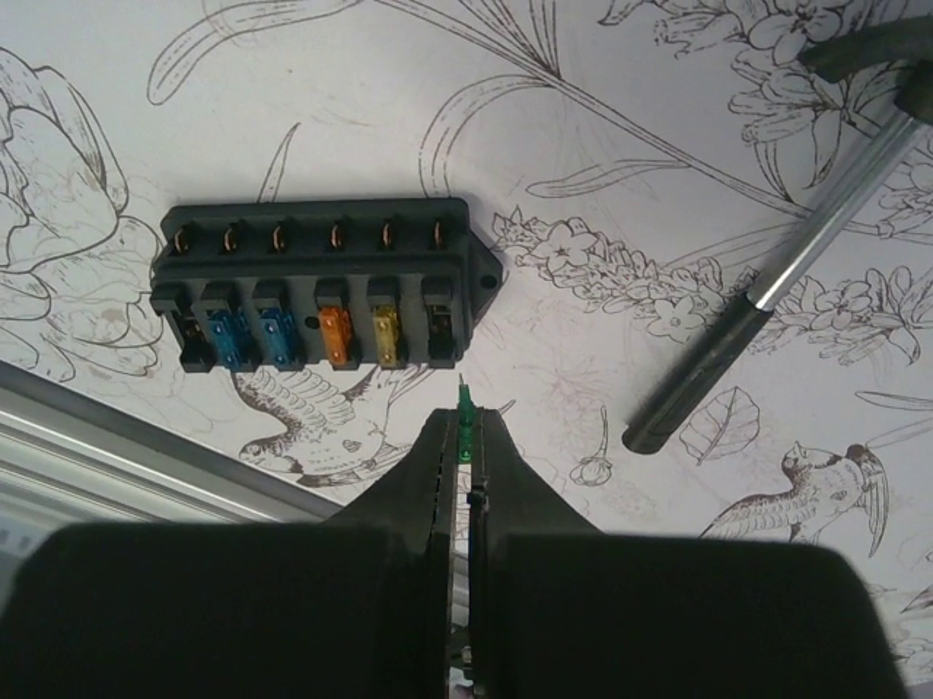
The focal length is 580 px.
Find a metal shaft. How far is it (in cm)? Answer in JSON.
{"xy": [901, 131], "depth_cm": 14.8}
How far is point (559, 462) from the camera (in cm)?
26.2
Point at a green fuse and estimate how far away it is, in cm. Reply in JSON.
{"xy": [468, 418], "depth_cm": 13.2}
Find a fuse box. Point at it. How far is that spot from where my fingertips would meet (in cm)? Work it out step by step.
Where the fingertips would meet: pixel (449, 422), depth ~ 14.9 cm
Fuse box: pixel (289, 284), depth ~ 16.5 cm
Forward = object depth - fingertip depth = 16.5 - 14.9 = 1.6 cm
Right of the fingertips ~ -4.7 cm
Down from the fingertips ~ -3.8 cm
Distance = sqrt(forward**2 + right**2 + down**2) = sqrt(1.6**2 + (-4.7)**2 + (-3.8)**2) = 6.3 cm
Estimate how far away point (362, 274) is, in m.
0.16
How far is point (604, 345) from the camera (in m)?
0.21
